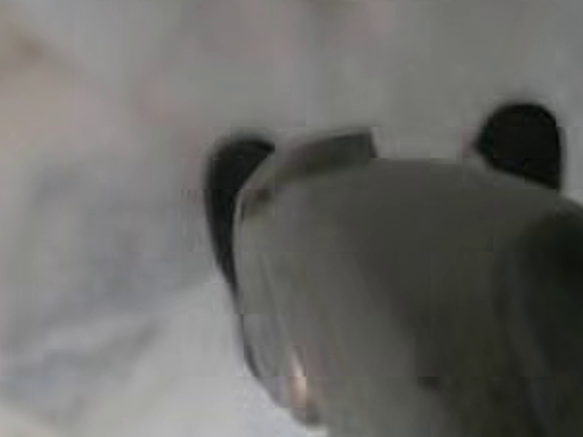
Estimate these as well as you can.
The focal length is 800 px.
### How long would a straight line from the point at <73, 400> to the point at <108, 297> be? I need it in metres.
roughly 0.081m

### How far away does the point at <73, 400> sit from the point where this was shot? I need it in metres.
roughly 0.562m

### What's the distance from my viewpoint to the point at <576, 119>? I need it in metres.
roughly 0.592m

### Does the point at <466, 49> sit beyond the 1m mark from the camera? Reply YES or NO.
NO

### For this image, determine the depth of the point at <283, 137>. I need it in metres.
roughly 0.560m

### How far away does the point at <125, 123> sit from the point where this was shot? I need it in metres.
roughly 0.541m

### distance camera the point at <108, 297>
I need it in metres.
roughly 0.557m

